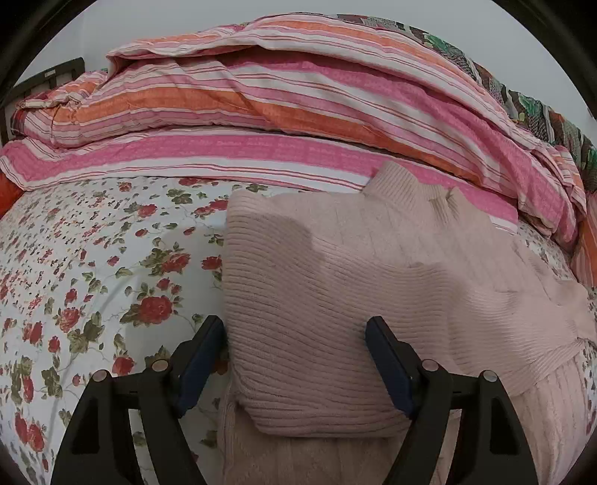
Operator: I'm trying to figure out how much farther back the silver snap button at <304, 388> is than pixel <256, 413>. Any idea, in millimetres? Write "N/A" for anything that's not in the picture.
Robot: N/A
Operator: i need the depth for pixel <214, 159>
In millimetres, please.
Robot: Estimated at 237 millimetres.
